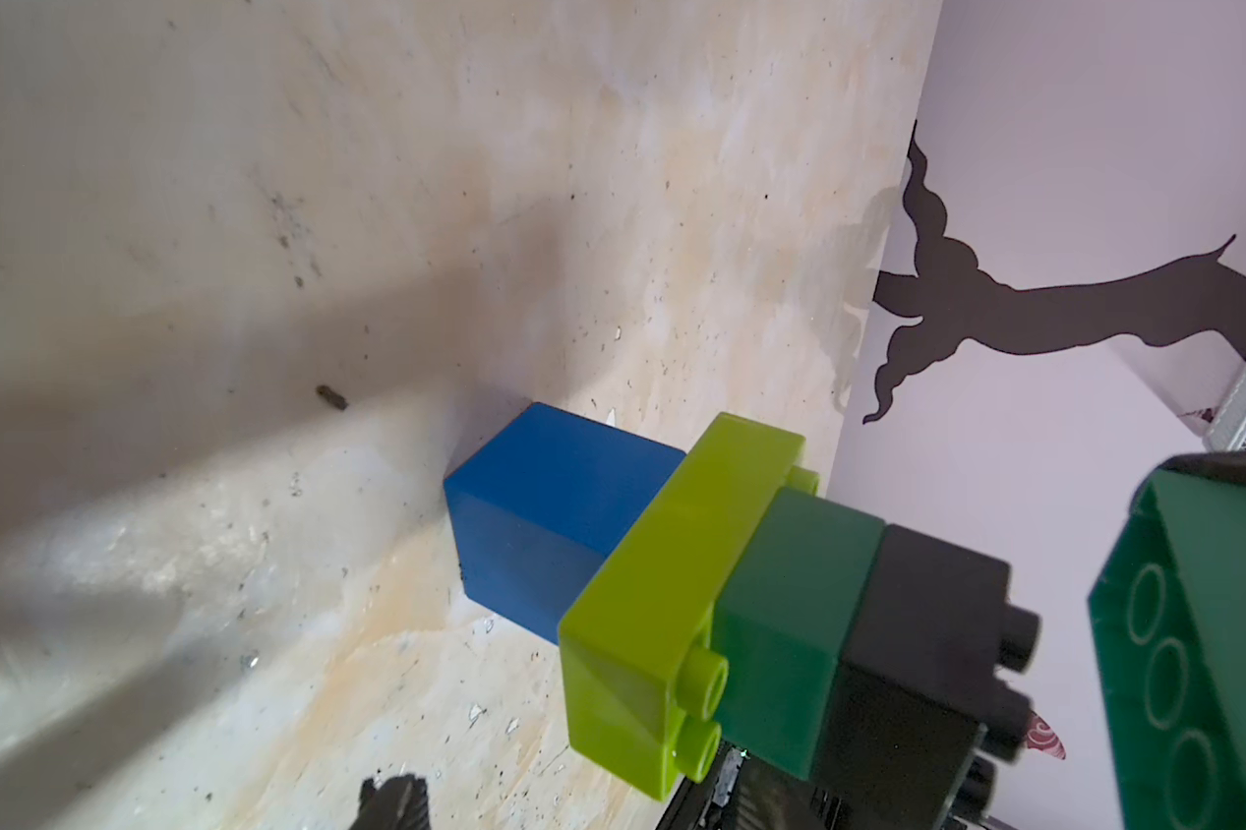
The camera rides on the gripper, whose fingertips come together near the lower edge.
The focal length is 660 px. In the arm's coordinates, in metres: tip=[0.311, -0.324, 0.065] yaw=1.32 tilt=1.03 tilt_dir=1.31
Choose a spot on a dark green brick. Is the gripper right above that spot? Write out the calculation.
Dark green brick: pixel (790, 599)
Going straight down, the gripper lands at: (339, 673)
Error right in the image ≈ 0.034 m
Error up in the image ≈ 0.020 m
Image right, in the arm's axes = (cos(yaw), sin(yaw)) = (cos(1.32), sin(1.32)) = (0.248, 0.969)
Image up, in the arm's axes = (-sin(yaw), cos(yaw)) = (-0.969, 0.248)
Move = error right × image right + error up × image up = 0.034 × (0.248, 0.969) + 0.020 × (-0.969, 0.248) = (-0.011, 0.038) m
Target = tip + move = (0.311, -0.324) + (-0.011, 0.038) = (0.300, -0.286) m
Distance to move = √((-0.011)² + 0.038²) = 0.040 m
Lined up (within 0.02 m)? 0.040 ≥ 0.02, so no
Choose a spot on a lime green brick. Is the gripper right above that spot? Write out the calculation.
Lime green brick: pixel (645, 677)
Going straight down, the gripper lands at: (339, 673)
Error right in the image ≈ 0.012 m
Error up in the image ≈ 0.017 m
Image right, in the arm's axes = (cos(yaw), sin(yaw)) = (cos(1.32), sin(1.32)) = (0.248, 0.969)
Image up, in the arm's axes = (-sin(yaw), cos(yaw)) = (-0.969, 0.248)
Move = error right × image right + error up × image up = 0.012 × (0.248, 0.969) + 0.017 × (-0.969, 0.248) = (-0.013, 0.016) m
Target = tip + move = (0.311, -0.324) + (-0.013, 0.016) = (0.298, -0.308) m
Distance to move = √((-0.013)² + 0.016²) = 0.021 m
Lined up (within 0.02 m)? 0.021 ≥ 0.02, so no
